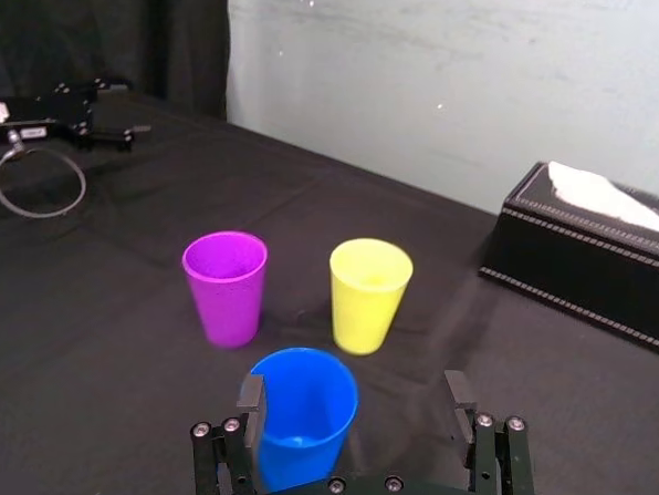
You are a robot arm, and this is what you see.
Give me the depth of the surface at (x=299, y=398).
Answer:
29cm
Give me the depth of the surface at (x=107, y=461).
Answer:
28cm
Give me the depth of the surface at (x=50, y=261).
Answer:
44cm
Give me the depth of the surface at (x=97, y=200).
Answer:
54cm
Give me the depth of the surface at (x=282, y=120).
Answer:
107cm
